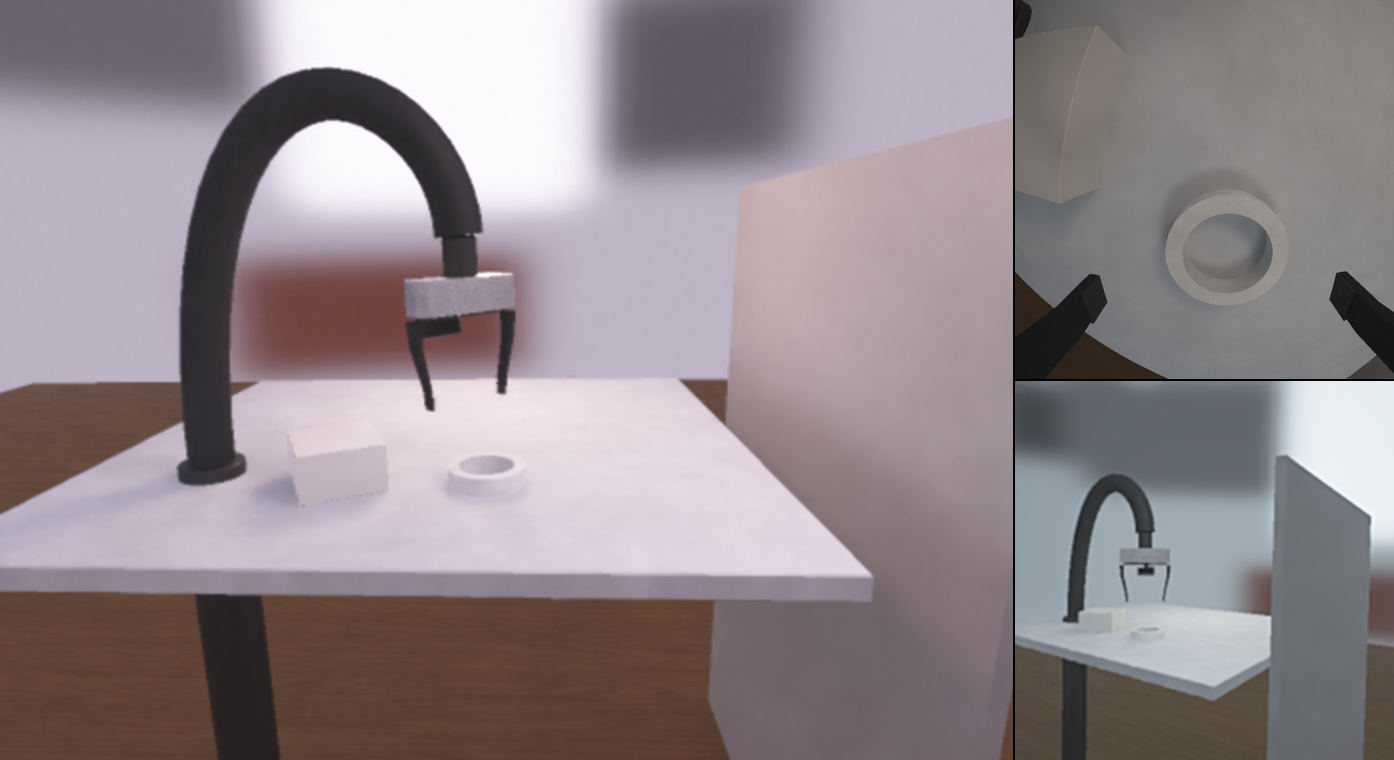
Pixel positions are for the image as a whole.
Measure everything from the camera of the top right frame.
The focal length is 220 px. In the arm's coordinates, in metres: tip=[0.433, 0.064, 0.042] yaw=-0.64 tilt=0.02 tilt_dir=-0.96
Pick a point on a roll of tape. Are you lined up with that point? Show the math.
Roll of tape: pixel (1237, 285)
Spot straight below the gripper: (1214, 218)
Error right in the image ≈ 0.020 m
Error up in the image ≈ -0.062 m
Image right, in the arm's axes = (cos(yaw), sin(yaw)) = (cos(-0.64), sin(-0.64)) = (0.802, -0.597)
Image up, in the arm's axes = (-sin(yaw), cos(yaw)) = (0.597, 0.802)
Move = error right × image right + error up × image up = 0.020 × (0.802, -0.597) + (-0.062) × (0.597, 0.802) = (-0.021, -0.062) m
Goal = tip + move = (0.433, 0.064) + (-0.021, -0.062) = (0.412, 0.002) m
Distance to move = √((-0.021)² + (-0.062)²) = 0.065 m
Lined up (within 0.02 m)? 0.065 ≥ 0.02, so no
